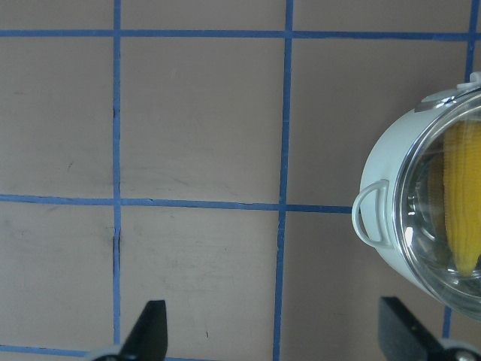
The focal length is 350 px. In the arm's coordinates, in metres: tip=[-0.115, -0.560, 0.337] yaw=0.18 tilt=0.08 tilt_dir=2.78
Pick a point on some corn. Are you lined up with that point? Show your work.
Corn: at (461, 176)
Going straight down, the gripper lands at: (267, 206)
Gap right in the image ≈ 0.217 m
Gap up in the image ≈ 0.046 m
Image right, in the arm's axes = (cos(yaw), sin(yaw)) = (cos(0.18), sin(0.18)) = (0.984, 0.179)
Image up, in the arm's axes = (-sin(yaw), cos(yaw)) = (-0.179, 0.984)
Move = gap right * image right + gap up * image up = 0.217 * (0.984, 0.179) + 0.046 * (-0.179, 0.984) = (0.205, 0.084) m
Goal = tip + move = (-0.115, -0.560) + (0.205, 0.084) = (0.090, -0.476) m
Length of the move = sqrt(0.205^2 + 0.084^2) = 0.222 m
Lined up (within 0.02 m)? 0.222 >= 0.02, so no
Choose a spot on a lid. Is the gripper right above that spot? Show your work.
Lid: at (437, 204)
Going straight down, the gripper lands at: (267, 206)
Gap right in the image ≈ 0.207 m
Gap up in the image ≈ 0.009 m
Image right, in the arm's axes = (cos(yaw), sin(yaw)) = (cos(0.18), sin(0.18)) = (0.984, 0.179)
Image up, in the arm's axes = (-sin(yaw), cos(yaw)) = (-0.179, 0.984)
Move = gap right * image right + gap up * image up = 0.207 * (0.984, 0.179) + 0.009 * (-0.179, 0.984) = (0.202, 0.046) m
Goal = tip + move = (-0.115, -0.560) + (0.202, 0.046) = (0.087, -0.514) m
Length of the move = sqrt(0.202^2 + 0.046^2) = 0.207 m
Lined up (within 0.02 m)? 0.207 >= 0.02, so no
